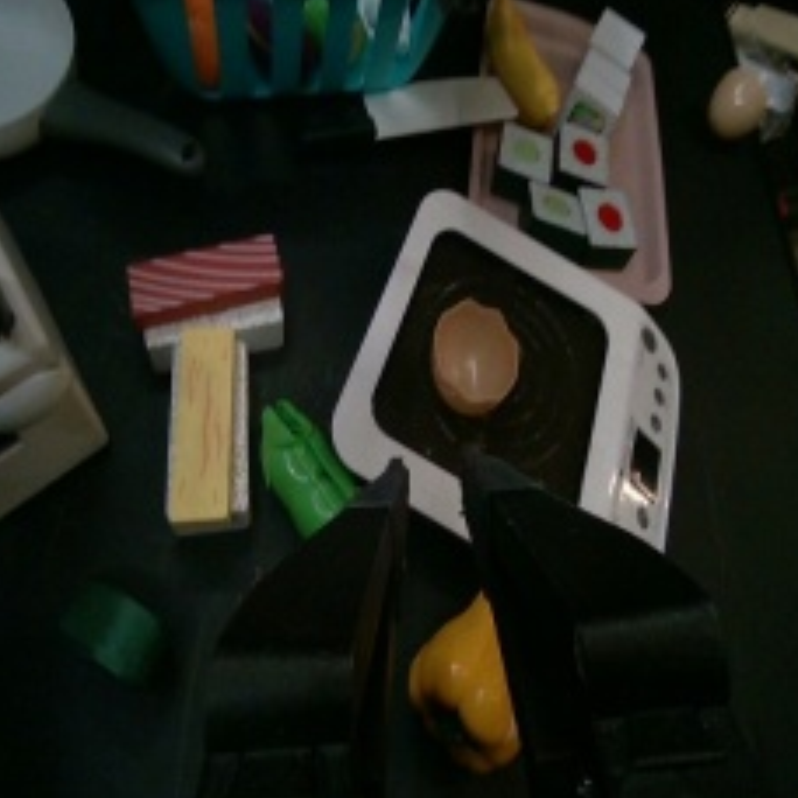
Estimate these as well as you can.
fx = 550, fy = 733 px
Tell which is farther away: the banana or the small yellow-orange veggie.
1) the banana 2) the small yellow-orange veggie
1)
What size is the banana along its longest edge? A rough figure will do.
4 inches.
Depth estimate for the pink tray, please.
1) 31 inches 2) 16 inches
2)
